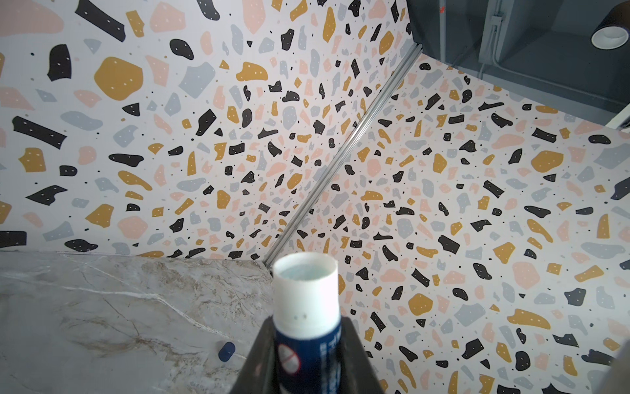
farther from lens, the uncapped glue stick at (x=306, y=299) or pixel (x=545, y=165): Pixel (x=545, y=165)
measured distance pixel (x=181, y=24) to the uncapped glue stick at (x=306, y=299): 19 inches
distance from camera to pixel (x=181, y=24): 15 inches
